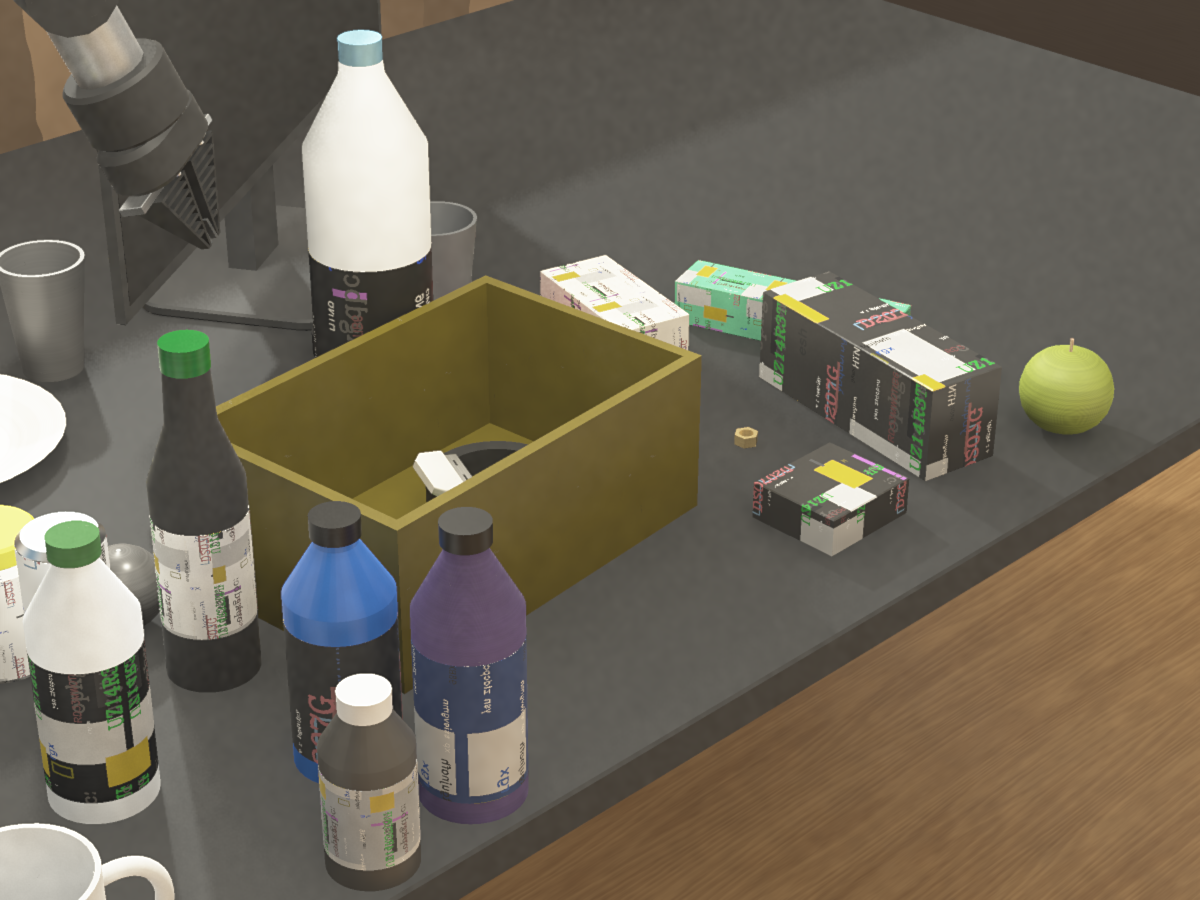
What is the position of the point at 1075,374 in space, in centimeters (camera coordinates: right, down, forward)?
(35.0, -5.6, 169.4)

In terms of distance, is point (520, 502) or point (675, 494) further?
point (675, 494)

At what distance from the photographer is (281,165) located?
218.3 centimetres

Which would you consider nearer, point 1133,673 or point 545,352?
point 545,352

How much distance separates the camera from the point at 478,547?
1.258m

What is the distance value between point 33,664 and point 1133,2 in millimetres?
3288

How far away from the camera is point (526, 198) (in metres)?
2.117

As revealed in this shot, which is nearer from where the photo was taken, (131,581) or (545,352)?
(131,581)

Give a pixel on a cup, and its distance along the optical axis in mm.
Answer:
[45,307], 1761 mm

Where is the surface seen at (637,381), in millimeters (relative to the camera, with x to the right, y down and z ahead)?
(26, -48, 1618)

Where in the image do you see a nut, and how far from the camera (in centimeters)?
(746, 437), 170.9 centimeters

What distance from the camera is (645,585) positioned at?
5.081ft

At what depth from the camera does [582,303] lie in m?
1.758

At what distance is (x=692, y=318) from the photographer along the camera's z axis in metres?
1.886

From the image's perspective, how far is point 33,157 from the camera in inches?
86.55

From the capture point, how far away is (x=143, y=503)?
1640 millimetres

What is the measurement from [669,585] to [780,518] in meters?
0.106

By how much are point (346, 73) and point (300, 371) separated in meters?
0.207

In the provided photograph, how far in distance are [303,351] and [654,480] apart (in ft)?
1.289
